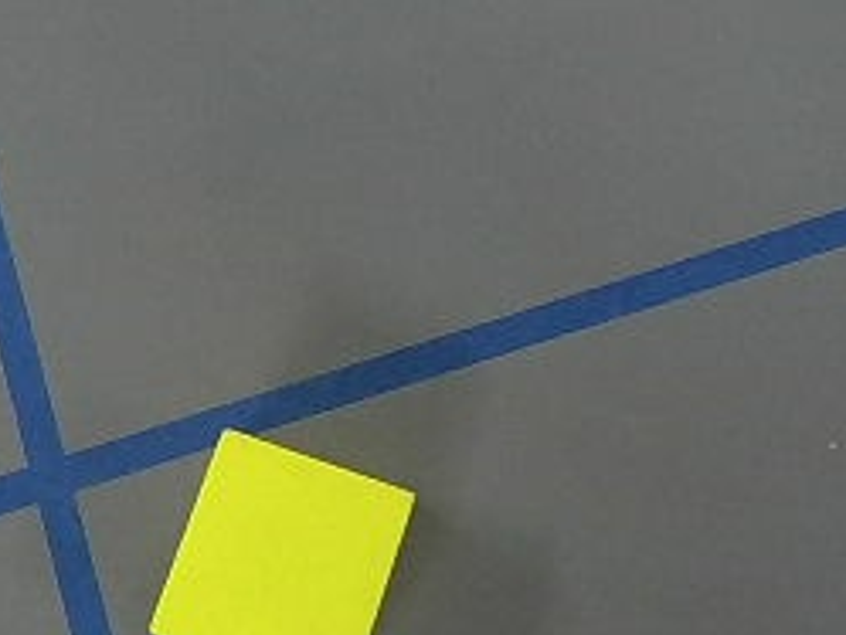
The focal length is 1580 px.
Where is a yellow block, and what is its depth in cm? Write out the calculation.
Pixel: (287, 555)
Edge pixels: (186, 530), (382, 599)
Apparent span = √((382 − 186)² + (599 − 530)²) = 208 px
Actual span ≈ 5.0 cm
Depth = focal length × actual span / apparent span = 1580 × 5.0 / 208 = 38.0 cm
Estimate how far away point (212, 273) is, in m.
0.444
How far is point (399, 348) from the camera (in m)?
0.440
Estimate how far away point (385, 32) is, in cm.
46.0
